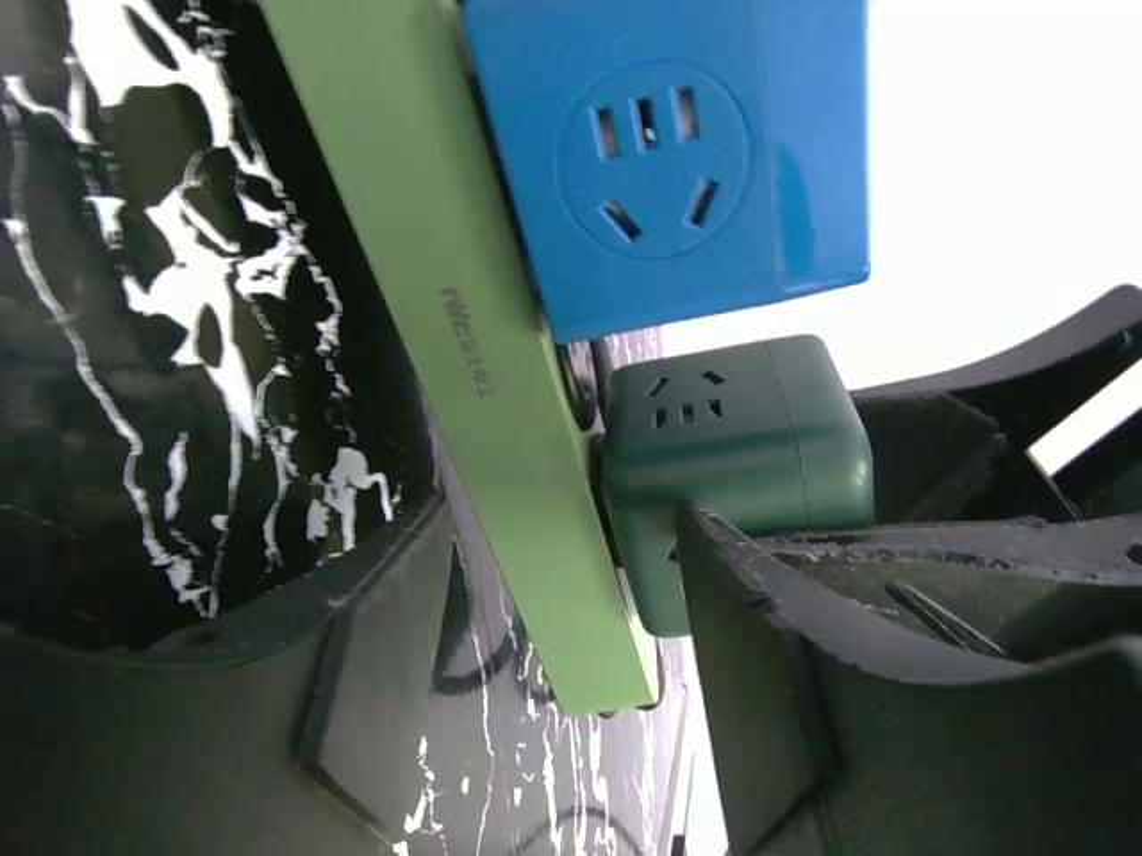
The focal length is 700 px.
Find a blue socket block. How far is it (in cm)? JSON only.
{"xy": [680, 138], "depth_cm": 11.1}
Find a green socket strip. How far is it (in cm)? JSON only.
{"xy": [375, 66], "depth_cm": 10.9}
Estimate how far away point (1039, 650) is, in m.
0.14
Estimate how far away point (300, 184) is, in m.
0.13
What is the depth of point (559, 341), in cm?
13.4
